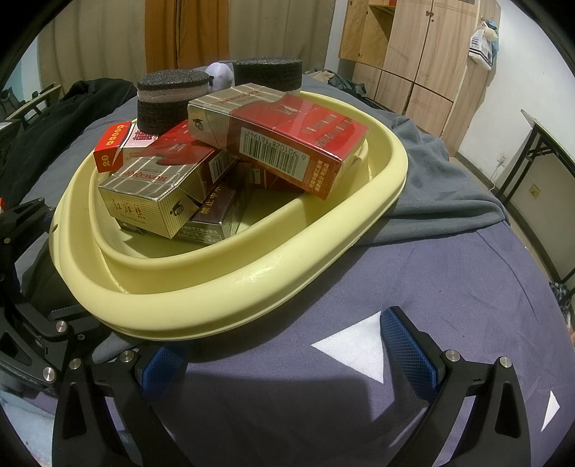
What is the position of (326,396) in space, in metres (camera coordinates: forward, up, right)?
(0.085, -0.072, 0.019)

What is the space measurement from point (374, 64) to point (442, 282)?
6.205 ft

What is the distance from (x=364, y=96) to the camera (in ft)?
4.724

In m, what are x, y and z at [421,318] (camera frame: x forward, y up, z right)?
(0.105, -0.044, 0.078)

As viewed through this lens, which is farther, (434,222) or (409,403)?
(434,222)

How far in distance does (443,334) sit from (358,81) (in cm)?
203.8

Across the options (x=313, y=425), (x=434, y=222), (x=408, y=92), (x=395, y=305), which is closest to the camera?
(x=313, y=425)

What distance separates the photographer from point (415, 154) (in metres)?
0.196

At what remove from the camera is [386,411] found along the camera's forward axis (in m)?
0.077

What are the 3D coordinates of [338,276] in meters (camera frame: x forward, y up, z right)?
(0.125, -0.020, 0.030)

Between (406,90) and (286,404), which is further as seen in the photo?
(406,90)

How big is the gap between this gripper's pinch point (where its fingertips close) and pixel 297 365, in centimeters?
4.1

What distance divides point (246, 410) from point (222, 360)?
0.028 m

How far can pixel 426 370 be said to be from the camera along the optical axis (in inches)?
2.39

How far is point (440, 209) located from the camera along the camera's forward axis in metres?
0.159

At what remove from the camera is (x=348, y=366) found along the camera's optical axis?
94mm

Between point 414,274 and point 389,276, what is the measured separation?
0.020 meters

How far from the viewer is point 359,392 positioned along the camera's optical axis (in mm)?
86

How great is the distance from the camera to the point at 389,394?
83 millimetres

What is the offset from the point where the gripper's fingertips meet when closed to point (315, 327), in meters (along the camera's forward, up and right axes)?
(-0.021, -0.007, 0.014)

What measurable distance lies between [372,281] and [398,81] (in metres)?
1.785

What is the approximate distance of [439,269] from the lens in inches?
4.97

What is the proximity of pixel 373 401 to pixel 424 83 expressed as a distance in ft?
5.766

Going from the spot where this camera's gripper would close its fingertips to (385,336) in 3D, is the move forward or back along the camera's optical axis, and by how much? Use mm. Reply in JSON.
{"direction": "back", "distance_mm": 30}

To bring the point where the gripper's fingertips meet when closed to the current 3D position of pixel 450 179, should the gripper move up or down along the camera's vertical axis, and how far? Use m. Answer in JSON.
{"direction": "up", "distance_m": 0.100}

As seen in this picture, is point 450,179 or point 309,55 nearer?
point 450,179

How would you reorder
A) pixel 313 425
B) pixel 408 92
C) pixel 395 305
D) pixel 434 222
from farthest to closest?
pixel 408 92 > pixel 434 222 > pixel 395 305 > pixel 313 425
